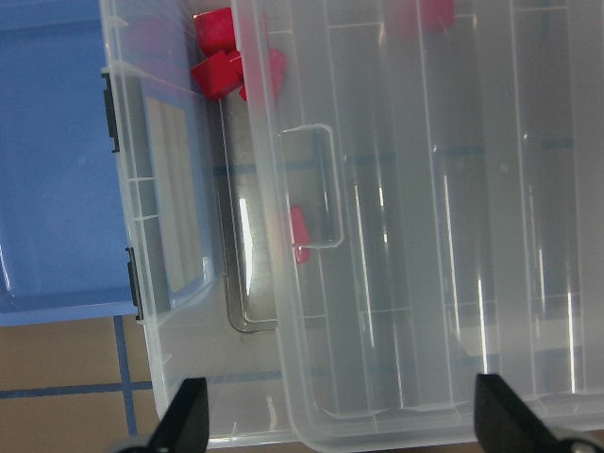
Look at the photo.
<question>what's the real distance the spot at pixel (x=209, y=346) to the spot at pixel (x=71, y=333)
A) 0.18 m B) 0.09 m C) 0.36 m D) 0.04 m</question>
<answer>A</answer>
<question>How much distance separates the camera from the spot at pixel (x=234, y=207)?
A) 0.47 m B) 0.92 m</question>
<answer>A</answer>
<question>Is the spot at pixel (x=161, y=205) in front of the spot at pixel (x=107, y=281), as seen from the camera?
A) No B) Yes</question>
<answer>B</answer>
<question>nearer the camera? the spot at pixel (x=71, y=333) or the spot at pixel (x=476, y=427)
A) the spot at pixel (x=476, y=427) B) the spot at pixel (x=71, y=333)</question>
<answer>A</answer>
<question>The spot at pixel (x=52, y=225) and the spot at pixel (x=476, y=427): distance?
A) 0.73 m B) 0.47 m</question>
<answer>B</answer>
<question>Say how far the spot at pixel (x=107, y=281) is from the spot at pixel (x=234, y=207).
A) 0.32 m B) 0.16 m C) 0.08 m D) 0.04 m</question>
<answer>B</answer>
